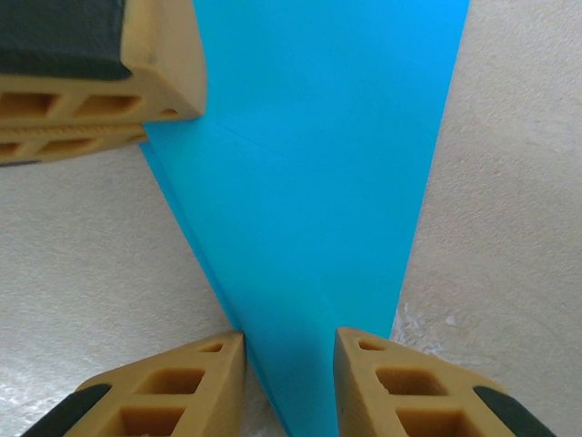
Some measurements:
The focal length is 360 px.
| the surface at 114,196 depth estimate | 11.4 centimeters. |
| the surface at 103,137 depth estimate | 7.4 centimeters. |
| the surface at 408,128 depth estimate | 12.7 centimeters. |
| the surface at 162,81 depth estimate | 5.7 centimeters. |
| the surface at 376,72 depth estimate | 12.7 centimeters. |
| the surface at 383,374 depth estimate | 7.1 centimeters. |
